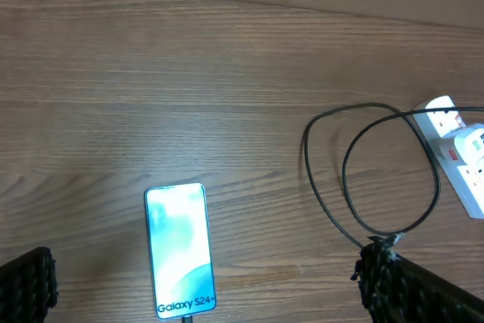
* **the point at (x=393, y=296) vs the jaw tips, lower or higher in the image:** lower
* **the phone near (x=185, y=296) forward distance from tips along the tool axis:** 18.1 centimetres
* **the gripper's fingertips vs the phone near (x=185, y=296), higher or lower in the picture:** higher
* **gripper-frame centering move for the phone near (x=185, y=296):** left: 1.7 centimetres, down: 23.9 centimetres
